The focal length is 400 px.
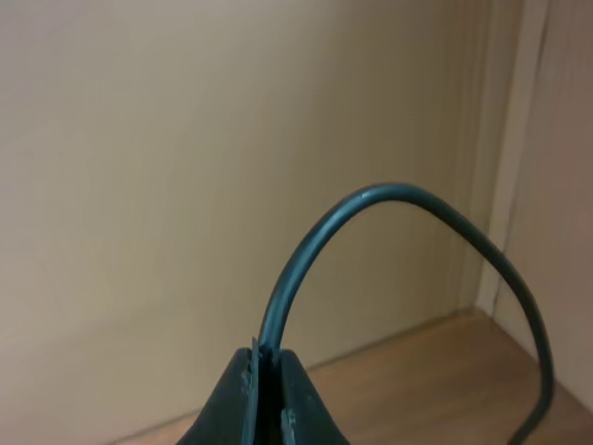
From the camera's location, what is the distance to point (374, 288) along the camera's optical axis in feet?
1.83

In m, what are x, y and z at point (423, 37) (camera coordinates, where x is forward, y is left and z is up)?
(0.399, -0.123, 0.181)

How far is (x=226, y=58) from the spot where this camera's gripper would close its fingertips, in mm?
316

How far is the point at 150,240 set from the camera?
413 millimetres

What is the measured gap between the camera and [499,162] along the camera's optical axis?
1.597 feet

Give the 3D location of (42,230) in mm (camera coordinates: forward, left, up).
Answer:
(369, 245, -8)

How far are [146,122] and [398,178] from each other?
0.29m

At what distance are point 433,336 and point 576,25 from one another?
43.1cm

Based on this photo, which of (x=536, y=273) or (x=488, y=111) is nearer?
(x=488, y=111)

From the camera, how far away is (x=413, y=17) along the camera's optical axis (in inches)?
15.22

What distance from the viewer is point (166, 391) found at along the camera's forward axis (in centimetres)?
53.3

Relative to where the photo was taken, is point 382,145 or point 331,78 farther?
point 382,145

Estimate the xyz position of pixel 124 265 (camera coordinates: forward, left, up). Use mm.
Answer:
(417, 185, -46)

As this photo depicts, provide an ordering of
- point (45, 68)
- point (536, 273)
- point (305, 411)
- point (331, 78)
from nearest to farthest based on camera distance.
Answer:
point (305, 411), point (45, 68), point (331, 78), point (536, 273)

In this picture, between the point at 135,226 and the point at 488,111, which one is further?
the point at 488,111

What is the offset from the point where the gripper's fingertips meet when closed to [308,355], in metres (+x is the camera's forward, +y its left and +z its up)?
(0.494, -0.023, -0.159)

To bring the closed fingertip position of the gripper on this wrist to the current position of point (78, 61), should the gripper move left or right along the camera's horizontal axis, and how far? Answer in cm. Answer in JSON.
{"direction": "left", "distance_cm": 17.0}

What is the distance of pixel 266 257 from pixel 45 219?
0.24m

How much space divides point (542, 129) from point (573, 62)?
2.73 inches

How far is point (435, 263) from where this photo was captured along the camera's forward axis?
57.0 cm

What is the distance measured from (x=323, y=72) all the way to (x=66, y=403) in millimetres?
502

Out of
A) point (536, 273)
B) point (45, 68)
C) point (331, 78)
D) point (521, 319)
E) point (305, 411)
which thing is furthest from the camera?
point (521, 319)

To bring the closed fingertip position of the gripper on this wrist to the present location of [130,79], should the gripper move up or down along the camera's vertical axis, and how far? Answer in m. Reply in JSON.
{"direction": "up", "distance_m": 0.156}

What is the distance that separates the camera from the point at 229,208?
1.394 ft

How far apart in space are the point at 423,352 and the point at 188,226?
393 millimetres

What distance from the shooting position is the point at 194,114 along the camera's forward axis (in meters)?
0.36

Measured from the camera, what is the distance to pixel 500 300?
588mm
